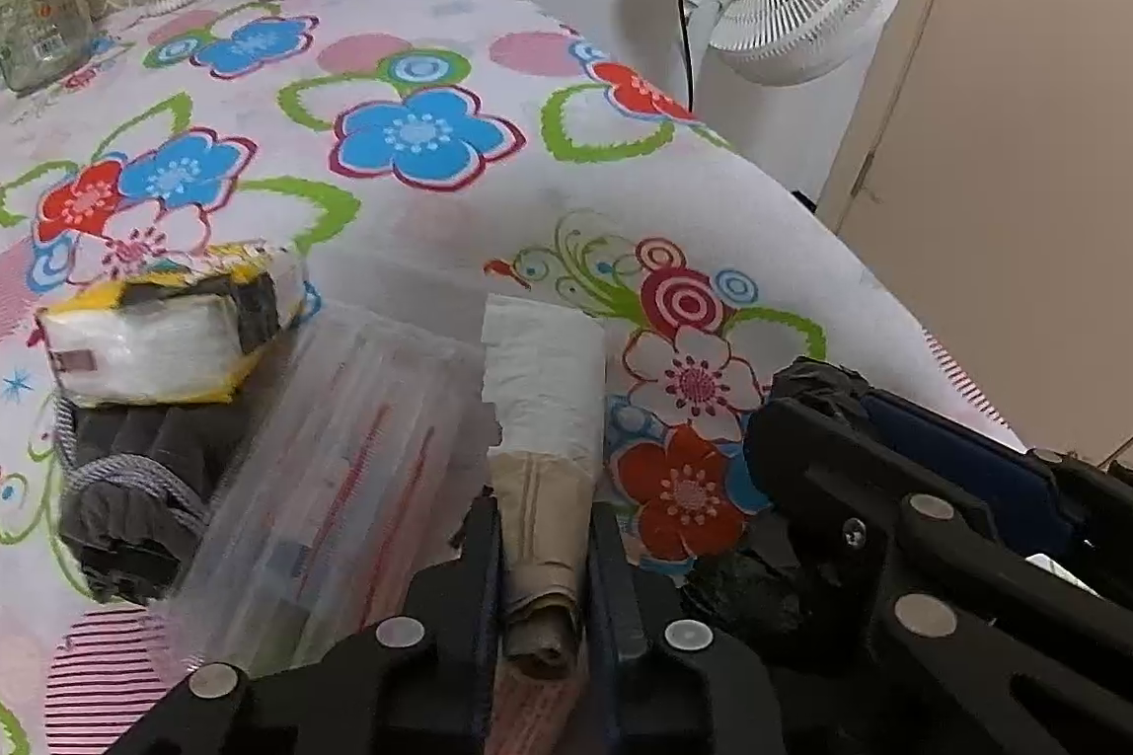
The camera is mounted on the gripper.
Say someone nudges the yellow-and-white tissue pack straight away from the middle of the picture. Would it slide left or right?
Left
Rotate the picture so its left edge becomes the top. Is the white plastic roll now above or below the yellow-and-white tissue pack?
Below
